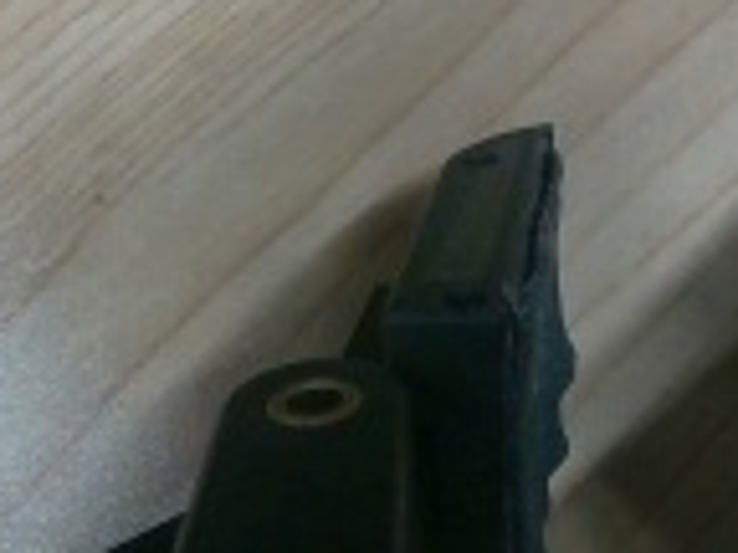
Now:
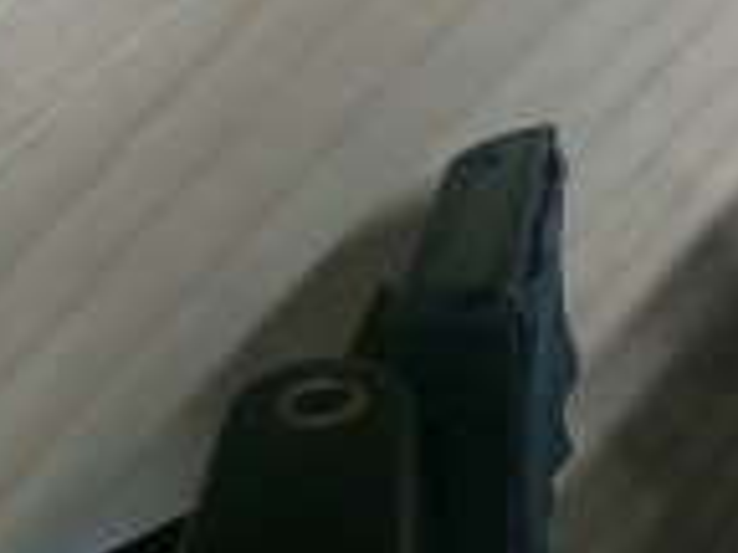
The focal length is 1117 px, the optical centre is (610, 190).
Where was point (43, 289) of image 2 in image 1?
[553, 20]
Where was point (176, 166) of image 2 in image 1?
out of view
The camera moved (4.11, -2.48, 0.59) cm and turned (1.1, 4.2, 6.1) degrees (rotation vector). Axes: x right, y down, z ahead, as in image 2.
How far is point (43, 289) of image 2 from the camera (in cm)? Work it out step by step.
Match in image 1: (553, 20)
Lens distortion: small
Without the rotation = (553, 20) rotated by (-1.1, -4.2, -6.1) degrees = (454, 52)
Shift in x = 454 − 43 = 411 px
Pixels from centre = 454 − 610 = -156 px
Depth = (focal length × move right − pixels from centre × move ahead) / shift = (1117 × 4.11 − (-156) × 0.59) / 411 = (4590.87 − (-92.04)) / 411 = 4682.91 / 411 = 11.4 cm
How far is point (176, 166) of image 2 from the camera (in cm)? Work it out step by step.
Match in image 1: out of view, so can't triangulate
Estimated depth ≈ 11.7 cm
